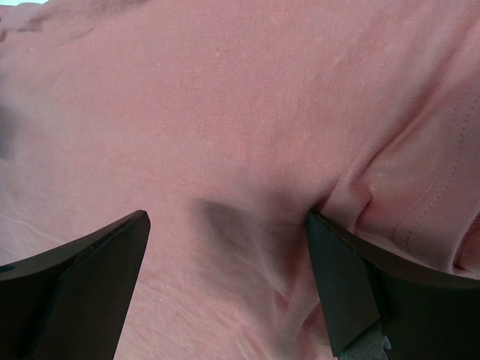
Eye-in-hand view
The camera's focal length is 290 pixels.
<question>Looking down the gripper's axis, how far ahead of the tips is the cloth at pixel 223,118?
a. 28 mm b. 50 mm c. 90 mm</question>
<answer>b.</answer>
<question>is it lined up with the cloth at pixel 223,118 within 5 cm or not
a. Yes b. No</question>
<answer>a.</answer>
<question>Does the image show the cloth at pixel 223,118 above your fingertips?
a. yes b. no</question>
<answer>a.</answer>
